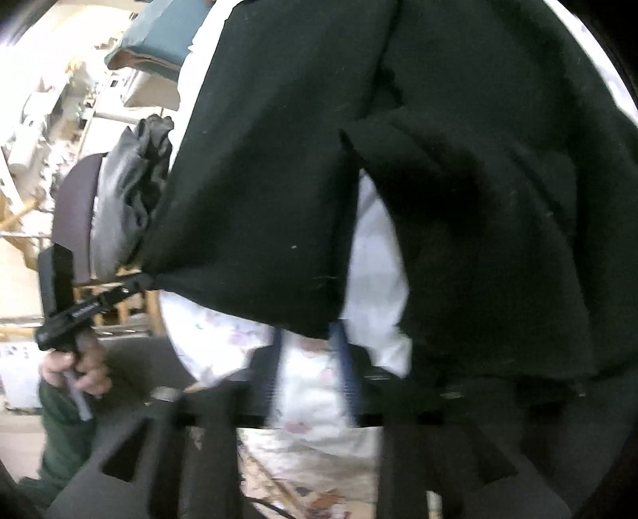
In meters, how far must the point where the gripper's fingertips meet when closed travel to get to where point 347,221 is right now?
0.068

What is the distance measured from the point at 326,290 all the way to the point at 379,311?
35 mm

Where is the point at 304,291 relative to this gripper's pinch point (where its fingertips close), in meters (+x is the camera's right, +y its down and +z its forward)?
(-0.005, -0.020, 0.026)

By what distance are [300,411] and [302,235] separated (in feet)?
0.442

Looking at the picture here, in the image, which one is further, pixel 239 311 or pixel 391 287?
pixel 239 311

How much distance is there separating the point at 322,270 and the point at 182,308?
0.208 meters

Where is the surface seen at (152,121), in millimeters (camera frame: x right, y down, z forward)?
(-338, -307, 377)

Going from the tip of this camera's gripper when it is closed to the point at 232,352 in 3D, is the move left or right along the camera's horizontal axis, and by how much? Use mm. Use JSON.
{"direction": "left", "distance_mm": 77}

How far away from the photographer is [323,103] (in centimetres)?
13.9

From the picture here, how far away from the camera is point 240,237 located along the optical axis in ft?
0.598

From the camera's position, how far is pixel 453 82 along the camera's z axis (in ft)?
0.301

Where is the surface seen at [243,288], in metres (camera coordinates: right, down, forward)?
(-0.051, 0.018, 0.182)

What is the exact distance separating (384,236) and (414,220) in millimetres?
23

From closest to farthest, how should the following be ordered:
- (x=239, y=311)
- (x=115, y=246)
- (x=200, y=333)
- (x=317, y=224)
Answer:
(x=317, y=224), (x=239, y=311), (x=200, y=333), (x=115, y=246)

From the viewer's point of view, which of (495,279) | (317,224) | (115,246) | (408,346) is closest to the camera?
(495,279)

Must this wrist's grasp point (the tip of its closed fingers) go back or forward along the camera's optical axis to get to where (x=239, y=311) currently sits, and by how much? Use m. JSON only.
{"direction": "forward", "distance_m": 0.059}

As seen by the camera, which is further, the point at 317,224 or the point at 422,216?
the point at 317,224

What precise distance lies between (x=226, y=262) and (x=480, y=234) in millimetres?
179

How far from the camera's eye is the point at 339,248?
0.484 ft

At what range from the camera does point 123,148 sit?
13.00 inches

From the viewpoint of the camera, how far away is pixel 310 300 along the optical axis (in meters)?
0.153

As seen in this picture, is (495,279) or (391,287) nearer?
(495,279)

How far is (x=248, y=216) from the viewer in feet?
0.582

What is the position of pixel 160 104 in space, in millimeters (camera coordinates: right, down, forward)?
(-583, -620, 664)

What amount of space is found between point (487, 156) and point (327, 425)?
19.8 centimetres

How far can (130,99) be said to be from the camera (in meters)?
0.552

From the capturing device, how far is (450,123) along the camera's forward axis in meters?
0.094
